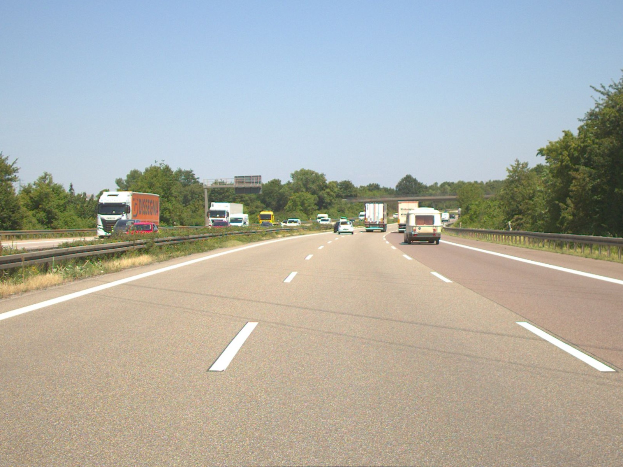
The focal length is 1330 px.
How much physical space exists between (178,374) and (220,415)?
2.51 m

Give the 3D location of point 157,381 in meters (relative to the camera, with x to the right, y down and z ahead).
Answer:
(-1.39, 1.33, 12.06)

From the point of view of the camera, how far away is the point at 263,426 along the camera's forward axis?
9528mm

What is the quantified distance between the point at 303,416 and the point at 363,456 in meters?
1.59

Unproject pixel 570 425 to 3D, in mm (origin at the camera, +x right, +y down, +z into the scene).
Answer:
(1877, 1384, 9660)

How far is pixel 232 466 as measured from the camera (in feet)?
26.3

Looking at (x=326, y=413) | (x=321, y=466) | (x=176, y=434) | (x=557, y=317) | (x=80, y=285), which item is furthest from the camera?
(x=80, y=285)

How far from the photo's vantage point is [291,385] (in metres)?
11.8

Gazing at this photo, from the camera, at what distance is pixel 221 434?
30.1ft

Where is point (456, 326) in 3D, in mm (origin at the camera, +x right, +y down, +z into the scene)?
(1945, 1243, 17860)

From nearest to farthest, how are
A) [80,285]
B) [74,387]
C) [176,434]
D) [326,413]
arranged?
[176,434] → [326,413] → [74,387] → [80,285]

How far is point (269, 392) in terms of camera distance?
11.3 m

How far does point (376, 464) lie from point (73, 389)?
4286 mm

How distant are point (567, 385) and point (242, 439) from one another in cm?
401

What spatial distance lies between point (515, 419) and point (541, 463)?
1.74m

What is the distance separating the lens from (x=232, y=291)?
85.7 feet

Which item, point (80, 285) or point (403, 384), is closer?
point (403, 384)

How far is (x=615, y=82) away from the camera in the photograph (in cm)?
6522

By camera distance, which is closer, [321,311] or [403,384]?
[403,384]

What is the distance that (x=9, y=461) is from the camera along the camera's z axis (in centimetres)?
818

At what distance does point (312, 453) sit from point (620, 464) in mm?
1899

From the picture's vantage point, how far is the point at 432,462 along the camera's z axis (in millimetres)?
8152

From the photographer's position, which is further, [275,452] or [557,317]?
[557,317]
